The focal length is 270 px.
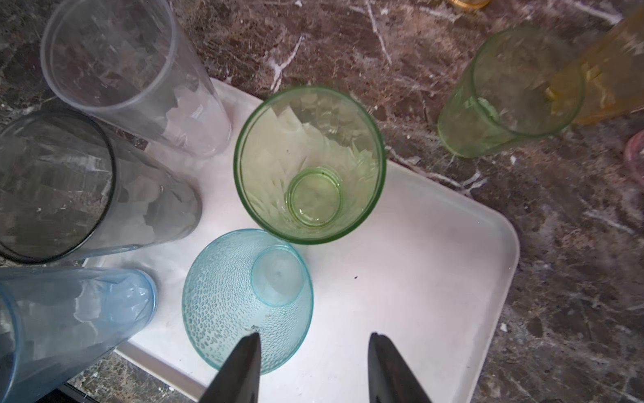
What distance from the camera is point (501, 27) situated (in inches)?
12.29

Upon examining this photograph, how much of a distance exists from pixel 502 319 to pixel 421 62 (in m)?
0.260

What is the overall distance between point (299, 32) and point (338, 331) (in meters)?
0.304

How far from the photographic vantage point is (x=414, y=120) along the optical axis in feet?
0.983

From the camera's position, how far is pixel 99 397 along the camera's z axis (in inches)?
10.54

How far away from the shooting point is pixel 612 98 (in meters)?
0.250

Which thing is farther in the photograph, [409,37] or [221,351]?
[409,37]

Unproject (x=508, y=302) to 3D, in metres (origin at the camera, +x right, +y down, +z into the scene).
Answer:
(0.181, 0.091, 0.279)

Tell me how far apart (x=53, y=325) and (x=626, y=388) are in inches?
18.19

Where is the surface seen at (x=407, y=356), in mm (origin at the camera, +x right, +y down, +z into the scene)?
(80, 136, 269)

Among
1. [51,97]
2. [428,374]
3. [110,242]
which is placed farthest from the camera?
[51,97]

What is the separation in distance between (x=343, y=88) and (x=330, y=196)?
0.115m

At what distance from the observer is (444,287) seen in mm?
276

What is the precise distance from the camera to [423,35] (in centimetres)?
31.0

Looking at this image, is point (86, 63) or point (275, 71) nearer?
point (86, 63)

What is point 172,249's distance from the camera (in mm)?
280

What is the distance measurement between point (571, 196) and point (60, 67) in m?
0.440

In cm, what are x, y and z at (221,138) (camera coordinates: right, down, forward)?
(-10.1, -5.8, 26.7)

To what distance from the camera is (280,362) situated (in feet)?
0.519

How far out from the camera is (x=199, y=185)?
0.287m

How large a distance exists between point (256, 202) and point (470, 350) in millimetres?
247

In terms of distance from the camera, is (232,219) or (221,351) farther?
(232,219)

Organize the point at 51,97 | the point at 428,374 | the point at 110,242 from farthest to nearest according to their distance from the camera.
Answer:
the point at 51,97 > the point at 428,374 > the point at 110,242
